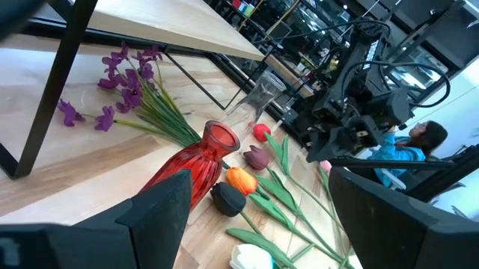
(1) Subtracting the camera distance of the red vase from that of the orange tulip seen at x=242, y=180, is the result positive or negative?
Solution: Positive.
(2) If a torch held at the camera lights two identical objects, which ends up lit more weakly, the red vase or the maroon tulip seen at x=257, y=157?
Solution: The maroon tulip.
